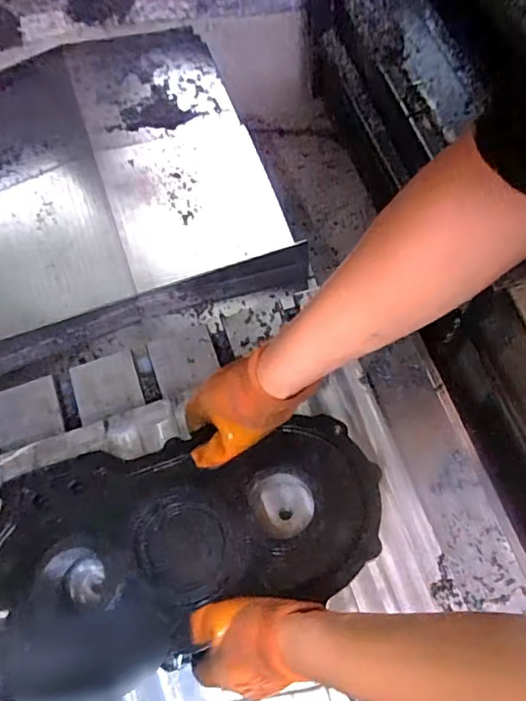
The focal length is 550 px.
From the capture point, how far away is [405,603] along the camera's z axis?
0.52m

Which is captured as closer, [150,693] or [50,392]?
[150,693]

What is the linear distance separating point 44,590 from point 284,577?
233mm

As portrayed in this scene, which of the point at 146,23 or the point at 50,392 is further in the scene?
the point at 146,23

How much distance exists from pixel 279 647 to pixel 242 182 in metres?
0.80

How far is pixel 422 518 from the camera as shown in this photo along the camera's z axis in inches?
22.59

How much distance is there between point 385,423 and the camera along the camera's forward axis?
0.63 m

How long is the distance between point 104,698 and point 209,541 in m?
0.18

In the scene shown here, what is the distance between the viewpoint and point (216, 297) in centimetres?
86.3

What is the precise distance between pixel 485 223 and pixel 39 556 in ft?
1.64

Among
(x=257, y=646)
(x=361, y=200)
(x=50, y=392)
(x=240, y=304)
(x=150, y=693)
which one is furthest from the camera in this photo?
(x=361, y=200)

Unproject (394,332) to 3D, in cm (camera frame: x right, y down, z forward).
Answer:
(10.8, -1.4, 44.3)

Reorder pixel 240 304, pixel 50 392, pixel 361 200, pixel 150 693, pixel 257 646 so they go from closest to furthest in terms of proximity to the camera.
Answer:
pixel 257 646
pixel 150 693
pixel 50 392
pixel 240 304
pixel 361 200

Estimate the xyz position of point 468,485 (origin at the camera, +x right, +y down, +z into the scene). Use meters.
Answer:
(0.238, 0.155, 0.594)

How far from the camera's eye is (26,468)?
0.63 metres

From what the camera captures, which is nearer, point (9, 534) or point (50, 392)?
point (9, 534)

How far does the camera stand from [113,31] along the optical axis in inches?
47.71

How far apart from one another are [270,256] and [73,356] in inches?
13.07

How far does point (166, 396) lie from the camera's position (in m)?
0.69

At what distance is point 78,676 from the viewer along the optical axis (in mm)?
508

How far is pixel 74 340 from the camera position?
87.1 centimetres

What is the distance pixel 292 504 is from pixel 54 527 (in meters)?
0.24

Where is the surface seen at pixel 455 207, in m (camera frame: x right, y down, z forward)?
(0.132, -0.096, 0.378)
